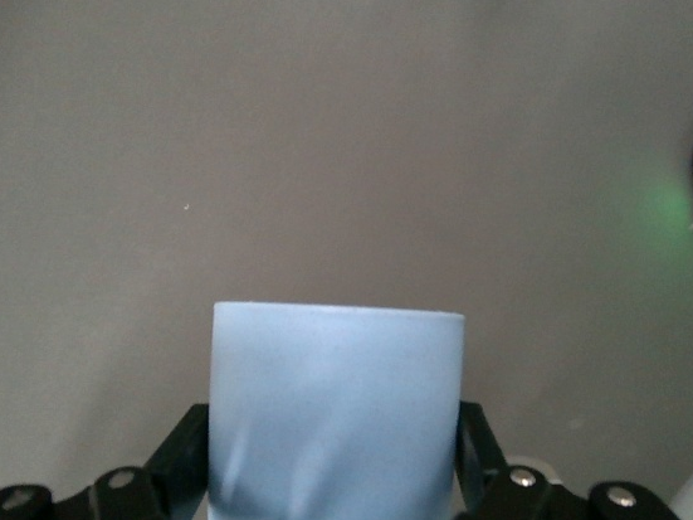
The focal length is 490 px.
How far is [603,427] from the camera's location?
0.580 metres

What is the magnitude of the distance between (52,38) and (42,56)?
0.021m

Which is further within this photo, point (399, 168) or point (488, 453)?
point (399, 168)

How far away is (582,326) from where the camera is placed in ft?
1.807

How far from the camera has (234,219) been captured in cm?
53.3

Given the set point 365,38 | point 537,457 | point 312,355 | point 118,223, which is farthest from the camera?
point 537,457

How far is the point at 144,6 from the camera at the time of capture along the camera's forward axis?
1.586 ft

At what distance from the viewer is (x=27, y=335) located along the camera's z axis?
0.573 m

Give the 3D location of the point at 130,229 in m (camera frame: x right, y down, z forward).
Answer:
(-0.238, -0.033, 0.539)

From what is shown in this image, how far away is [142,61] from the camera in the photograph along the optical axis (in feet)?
1.628

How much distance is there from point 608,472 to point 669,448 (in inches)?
3.12

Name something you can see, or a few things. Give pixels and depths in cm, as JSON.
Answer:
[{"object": "cup", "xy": [336, 424], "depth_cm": 11.1}]

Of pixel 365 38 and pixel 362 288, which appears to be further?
pixel 362 288

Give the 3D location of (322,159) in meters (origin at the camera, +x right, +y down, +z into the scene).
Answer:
(-0.025, -0.106, 0.515)

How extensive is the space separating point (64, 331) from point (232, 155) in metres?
0.289

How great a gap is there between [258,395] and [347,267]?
427mm

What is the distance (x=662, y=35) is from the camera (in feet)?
1.557

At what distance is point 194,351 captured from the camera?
1.878 ft
